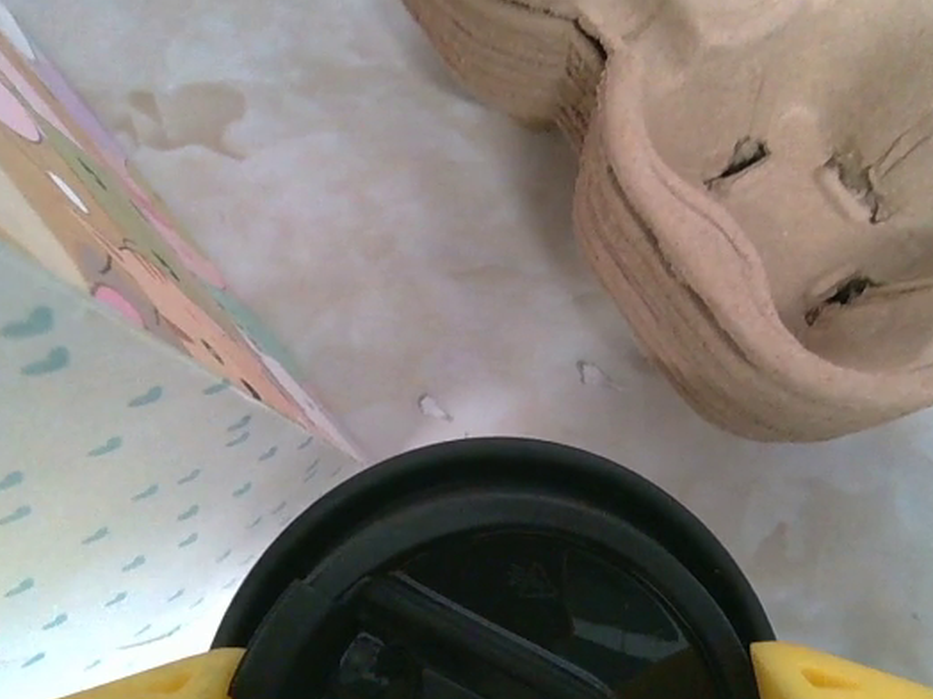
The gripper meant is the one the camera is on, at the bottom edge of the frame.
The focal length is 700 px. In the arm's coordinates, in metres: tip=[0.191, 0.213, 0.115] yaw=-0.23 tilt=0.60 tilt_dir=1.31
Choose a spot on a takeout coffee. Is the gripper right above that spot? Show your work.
Takeout coffee: pixel (494, 609)
Spot straight below the gripper: (498, 684)
Offset right in the image ≈ -0.001 m
Offset up in the image ≈ 0.011 m
Image right, in the arm's axes = (cos(yaw), sin(yaw)) = (cos(-0.23), sin(-0.23)) = (0.974, -0.228)
Image up, in the arm's axes = (-sin(yaw), cos(yaw)) = (0.228, 0.974)
Move = offset right × image right + offset up × image up = -0.001 × (0.974, -0.228) + 0.011 × (0.228, 0.974) = (0.002, 0.011) m
Goal = tip + move = (0.191, 0.213) + (0.002, 0.011) = (0.193, 0.224) m
Length of the move = √(0.002² + 0.011²) = 0.011 m
Lined up (within 0.02 m)? 0.011 < 0.02, so yes
